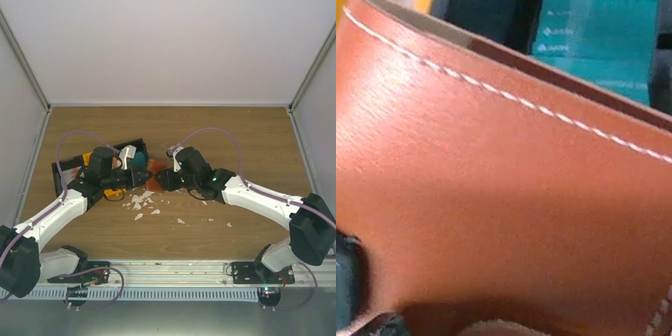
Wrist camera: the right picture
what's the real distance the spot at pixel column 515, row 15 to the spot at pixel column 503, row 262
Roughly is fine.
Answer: 233 mm
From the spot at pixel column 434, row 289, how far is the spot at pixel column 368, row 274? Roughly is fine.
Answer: 12 mm
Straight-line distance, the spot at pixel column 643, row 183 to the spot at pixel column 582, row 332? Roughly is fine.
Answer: 29 mm
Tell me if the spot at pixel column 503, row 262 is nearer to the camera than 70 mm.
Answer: No
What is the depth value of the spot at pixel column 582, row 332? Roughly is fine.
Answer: 90 mm
